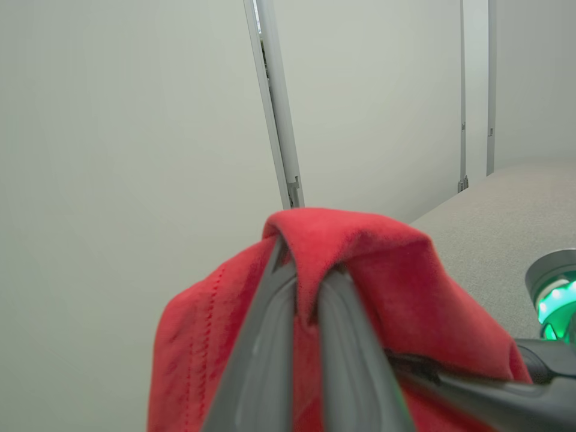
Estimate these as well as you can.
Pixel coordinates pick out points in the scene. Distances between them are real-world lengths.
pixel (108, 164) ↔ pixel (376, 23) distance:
83.3 cm
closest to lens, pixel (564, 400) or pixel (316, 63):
Pixel (564, 400)
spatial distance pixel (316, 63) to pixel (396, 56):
36.8 cm
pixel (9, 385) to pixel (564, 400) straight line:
71.5 cm
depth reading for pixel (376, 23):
84.9 cm
